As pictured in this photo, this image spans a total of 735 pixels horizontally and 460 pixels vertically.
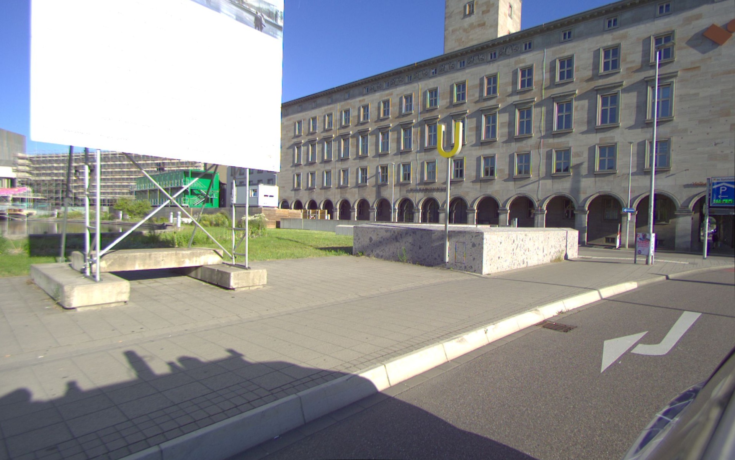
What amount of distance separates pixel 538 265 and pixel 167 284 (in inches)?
478

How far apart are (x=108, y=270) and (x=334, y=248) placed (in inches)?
414

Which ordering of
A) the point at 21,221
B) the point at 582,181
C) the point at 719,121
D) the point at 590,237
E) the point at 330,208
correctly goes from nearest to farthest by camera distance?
the point at 719,121, the point at 582,181, the point at 590,237, the point at 21,221, the point at 330,208

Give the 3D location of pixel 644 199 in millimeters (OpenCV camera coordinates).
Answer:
(25216, -2239, 33976)

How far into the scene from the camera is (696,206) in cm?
3157

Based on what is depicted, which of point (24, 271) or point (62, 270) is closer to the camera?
point (62, 270)

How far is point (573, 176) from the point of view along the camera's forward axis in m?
34.7

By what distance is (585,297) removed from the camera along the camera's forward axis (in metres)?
7.77

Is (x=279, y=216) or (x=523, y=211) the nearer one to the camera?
(x=523, y=211)

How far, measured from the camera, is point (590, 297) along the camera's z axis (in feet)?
26.0

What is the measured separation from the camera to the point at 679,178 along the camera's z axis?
29.7 m

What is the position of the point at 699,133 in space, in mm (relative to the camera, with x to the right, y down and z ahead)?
(25653, -6701, 28955)

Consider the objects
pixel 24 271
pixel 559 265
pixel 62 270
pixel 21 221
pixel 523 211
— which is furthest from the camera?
pixel 21 221

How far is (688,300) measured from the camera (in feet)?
26.9

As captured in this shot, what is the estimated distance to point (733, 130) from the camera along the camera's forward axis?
1090 inches

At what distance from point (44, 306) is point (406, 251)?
9.60 metres

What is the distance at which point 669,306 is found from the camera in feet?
24.3

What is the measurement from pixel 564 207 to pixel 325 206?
3553 cm

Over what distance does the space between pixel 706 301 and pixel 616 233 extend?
31.8 m

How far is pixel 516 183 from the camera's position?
3913 cm

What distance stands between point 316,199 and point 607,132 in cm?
3828

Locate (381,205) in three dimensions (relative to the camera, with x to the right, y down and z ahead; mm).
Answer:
(2748, -2742, 54602)
